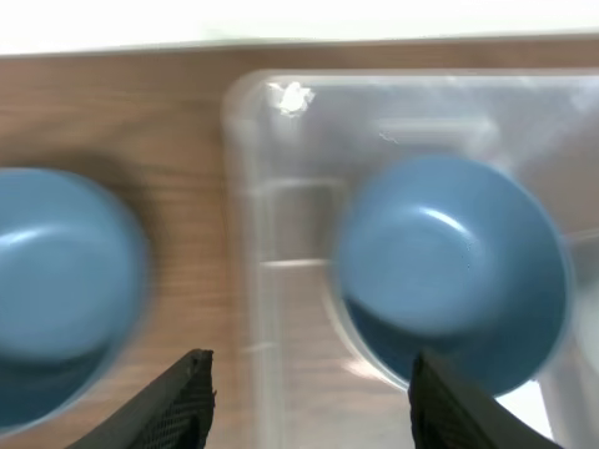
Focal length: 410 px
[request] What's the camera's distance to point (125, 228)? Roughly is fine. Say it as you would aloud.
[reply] thirty-three centimetres
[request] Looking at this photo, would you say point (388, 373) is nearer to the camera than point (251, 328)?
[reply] yes
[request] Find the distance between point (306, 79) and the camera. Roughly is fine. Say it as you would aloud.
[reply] twenty-four centimetres
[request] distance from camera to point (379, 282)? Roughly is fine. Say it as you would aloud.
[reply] thirty-one centimetres
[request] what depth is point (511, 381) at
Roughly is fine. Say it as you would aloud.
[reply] twenty-six centimetres
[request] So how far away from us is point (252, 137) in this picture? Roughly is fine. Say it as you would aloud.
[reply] twenty-three centimetres
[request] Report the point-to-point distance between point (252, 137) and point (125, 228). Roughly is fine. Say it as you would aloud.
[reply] sixteen centimetres
